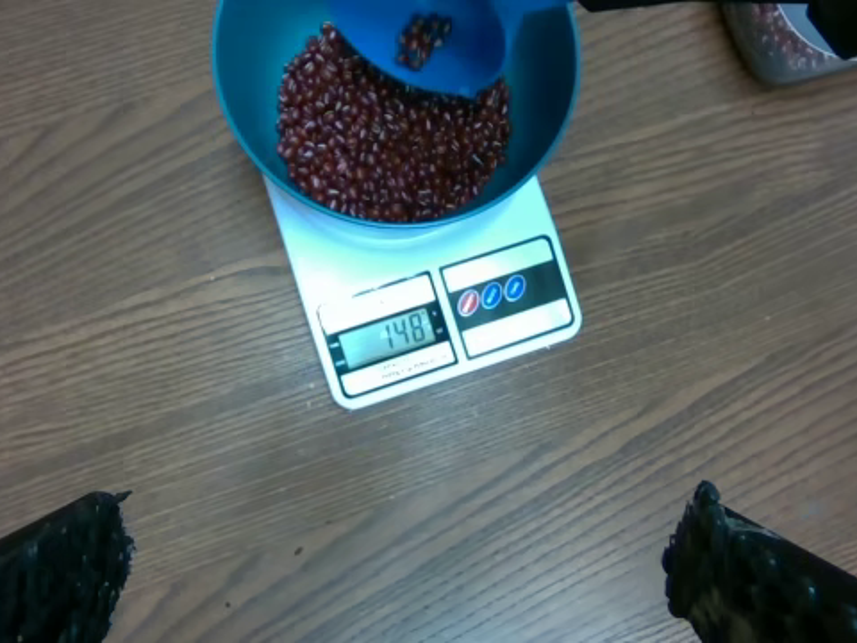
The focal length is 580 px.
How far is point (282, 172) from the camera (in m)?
0.30
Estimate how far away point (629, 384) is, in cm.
35.7
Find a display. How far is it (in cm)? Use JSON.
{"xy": [399, 333], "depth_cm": 33.4}
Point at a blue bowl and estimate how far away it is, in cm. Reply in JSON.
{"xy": [263, 29], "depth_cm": 29.2}
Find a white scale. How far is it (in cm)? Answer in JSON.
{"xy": [438, 300], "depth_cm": 33.6}
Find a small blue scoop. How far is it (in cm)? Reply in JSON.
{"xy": [463, 68], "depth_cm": 29.5}
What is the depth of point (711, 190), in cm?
37.4
